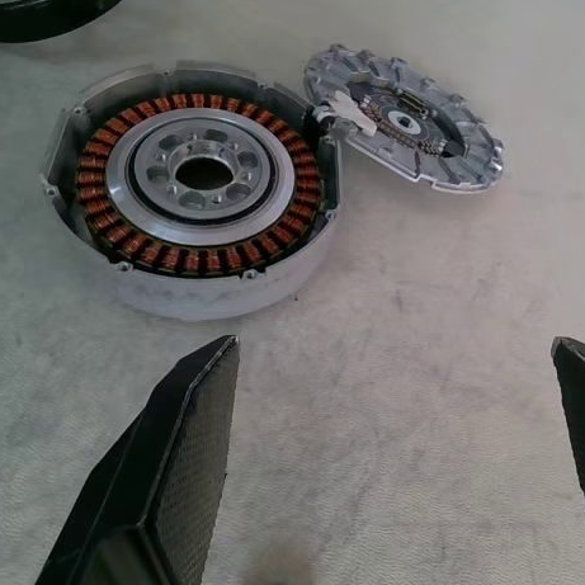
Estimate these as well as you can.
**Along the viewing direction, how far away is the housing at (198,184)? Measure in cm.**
16.5 centimetres

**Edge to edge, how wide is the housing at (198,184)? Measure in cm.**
8.8 centimetres

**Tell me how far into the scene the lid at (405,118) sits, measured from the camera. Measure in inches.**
8.3 inches

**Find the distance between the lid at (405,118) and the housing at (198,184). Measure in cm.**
9.4 centimetres

